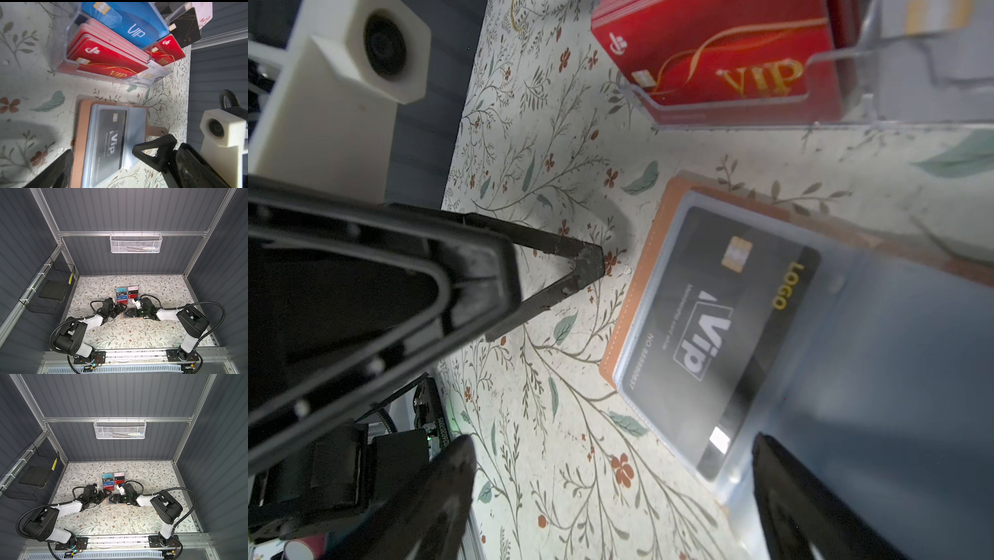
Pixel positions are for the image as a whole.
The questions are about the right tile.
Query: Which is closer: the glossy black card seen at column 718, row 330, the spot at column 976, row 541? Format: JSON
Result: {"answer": "spot at column 976, row 541"}
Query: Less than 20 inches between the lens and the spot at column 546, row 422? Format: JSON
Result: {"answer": true}
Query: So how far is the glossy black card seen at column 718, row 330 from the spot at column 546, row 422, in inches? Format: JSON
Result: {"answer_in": 6.0}
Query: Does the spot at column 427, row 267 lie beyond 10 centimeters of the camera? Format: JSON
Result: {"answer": false}
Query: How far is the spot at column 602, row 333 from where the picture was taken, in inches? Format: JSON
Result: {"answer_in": 7.4}
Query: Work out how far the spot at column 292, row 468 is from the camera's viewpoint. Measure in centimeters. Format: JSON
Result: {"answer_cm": 27.1}
